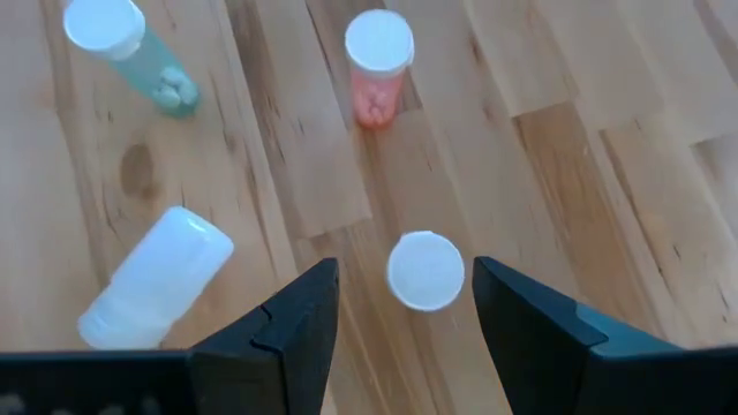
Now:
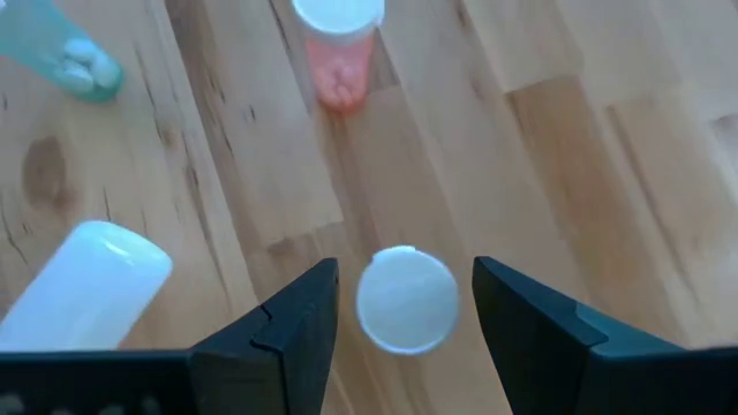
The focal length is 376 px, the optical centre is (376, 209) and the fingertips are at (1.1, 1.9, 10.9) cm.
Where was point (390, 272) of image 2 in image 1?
[414, 250]
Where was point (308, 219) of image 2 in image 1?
[343, 215]
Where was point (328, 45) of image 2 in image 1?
[368, 78]
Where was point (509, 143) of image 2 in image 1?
[514, 158]
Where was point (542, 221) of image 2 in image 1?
[540, 224]
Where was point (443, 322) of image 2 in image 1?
[452, 290]
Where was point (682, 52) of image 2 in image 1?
[666, 84]
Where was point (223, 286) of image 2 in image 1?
[272, 266]
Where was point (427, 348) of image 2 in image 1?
[439, 307]
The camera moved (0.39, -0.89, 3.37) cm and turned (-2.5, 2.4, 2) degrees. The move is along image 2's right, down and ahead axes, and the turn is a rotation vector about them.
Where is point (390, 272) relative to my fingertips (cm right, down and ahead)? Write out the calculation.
Match in image 1: (414, 250)
Lens distortion: small
Without the rotation = (414, 250) rotated by (2.5, -2.4, -2) degrees = (399, 232)
Parallax in y = 232 - 272 = -40 px
Pixels from centre = 232 - 209 = 23 px
Depth = (focal length * move down - pixels from centre * move ahead) / parallax = (376 * (-0.89) - 23 * 3.37) / (-40) = (-334.64 - 77.51) / (-40) = -412.15 / (-40) = 10.3 cm
Right of the camera = (x - centre x) * depth / focal length = (390 - 376) * 10.3 / 376 = 0.4 cm
Down from the camera = (y - centre y) * depth / focal length = (272 - 209) * 10.3 / 376 = 1.7 cm
From the fingertips = (right, down, depth) - fingertips = (0.4, 1.7, 10.3) - (1.1, 1.9, 10.9) = (-0.7, -0.2, -0.6) cm
Between the fingers? yes
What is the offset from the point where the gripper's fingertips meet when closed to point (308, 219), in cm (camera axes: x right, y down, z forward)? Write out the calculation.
Match in image 1: (343, 215)
Lens distortion: small
Without the rotation = (343, 215) rotated by (2.5, -2.4, -2) degrees = (327, 200)
Parallax in x = 327 - 308 = 19 px
Pixels from centre = 327 - 376 = -49 px
Depth = (focal length * move right - pixels from centre * move ahead) / parallax = (376 * 0.39 - (-49) * 3.37) / 19 = (146.64 - (-165.13)) / 19 = 311.77 / 19 = 16.4 cm
Right of the camera = (x - centre x) * depth / focal length = (308 - 376) * 16.4 / 376 = -3.0 cm
Down from the camera = (y - centre y) * depth / focal length = (219 - 209) * 16.4 / 376 = 0.4 cm
From the fingertips = (right, down, depth) - fingertips = (-3.0, 0.4, 16.4) - (1.1, 1.9, 10.9) = (-4.1, -1.5, 5.5) cm
Between the fingers? no
